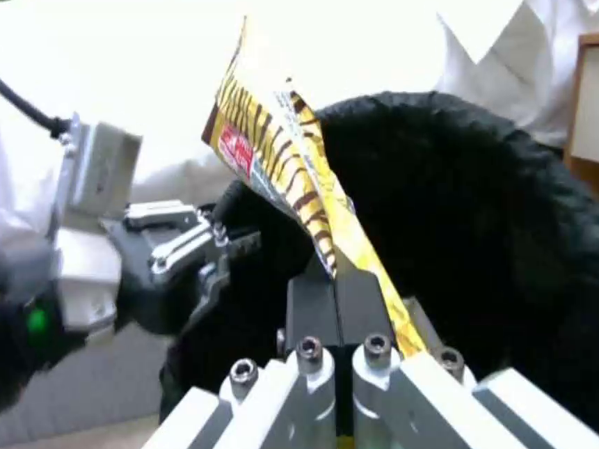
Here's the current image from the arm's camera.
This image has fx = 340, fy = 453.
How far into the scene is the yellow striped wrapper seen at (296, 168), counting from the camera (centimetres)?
13.3 centimetres.
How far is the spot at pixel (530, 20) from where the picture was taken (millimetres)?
502 millimetres.
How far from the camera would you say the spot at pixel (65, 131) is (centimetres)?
19.9 centimetres.
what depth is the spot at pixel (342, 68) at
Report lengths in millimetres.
542 millimetres.
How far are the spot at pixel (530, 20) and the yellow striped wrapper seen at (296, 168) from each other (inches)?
21.4 inches.
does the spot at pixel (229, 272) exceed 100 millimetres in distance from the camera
Yes.
